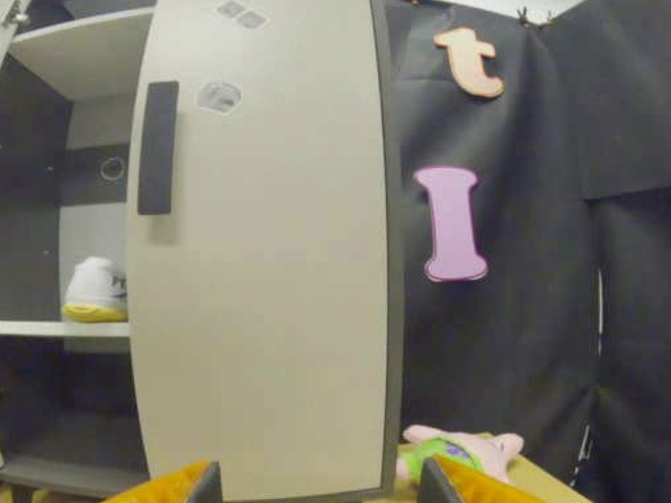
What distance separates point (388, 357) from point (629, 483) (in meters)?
1.036

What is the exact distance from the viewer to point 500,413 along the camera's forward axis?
94.3 cm

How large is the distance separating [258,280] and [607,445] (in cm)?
115.3

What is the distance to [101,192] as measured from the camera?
0.639 metres

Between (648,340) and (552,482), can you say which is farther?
(648,340)

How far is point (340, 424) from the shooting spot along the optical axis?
37.8cm

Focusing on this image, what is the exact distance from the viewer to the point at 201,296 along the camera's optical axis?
358mm

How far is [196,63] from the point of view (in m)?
0.370

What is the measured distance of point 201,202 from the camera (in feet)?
1.189

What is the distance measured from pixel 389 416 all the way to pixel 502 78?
1.063 meters

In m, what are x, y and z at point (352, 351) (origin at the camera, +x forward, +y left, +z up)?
(0.389, -0.017, -0.107)

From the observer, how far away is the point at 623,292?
2.951 ft

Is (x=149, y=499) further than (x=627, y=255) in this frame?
No

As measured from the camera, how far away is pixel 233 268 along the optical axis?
1.200 ft

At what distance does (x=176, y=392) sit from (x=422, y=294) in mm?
680

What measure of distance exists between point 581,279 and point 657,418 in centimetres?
47.4

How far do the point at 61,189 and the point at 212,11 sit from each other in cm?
45.8

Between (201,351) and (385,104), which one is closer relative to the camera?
(201,351)

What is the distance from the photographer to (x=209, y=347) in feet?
1.168

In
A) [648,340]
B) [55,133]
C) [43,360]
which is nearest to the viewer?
[43,360]

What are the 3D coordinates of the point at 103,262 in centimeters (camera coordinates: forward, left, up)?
(38.4, 23.7, -0.6)

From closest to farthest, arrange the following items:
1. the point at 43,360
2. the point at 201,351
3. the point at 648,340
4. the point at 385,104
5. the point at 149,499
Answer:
the point at 149,499 → the point at 201,351 → the point at 385,104 → the point at 43,360 → the point at 648,340

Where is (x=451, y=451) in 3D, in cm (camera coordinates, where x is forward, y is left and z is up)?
(55.5, -18.3, -33.7)
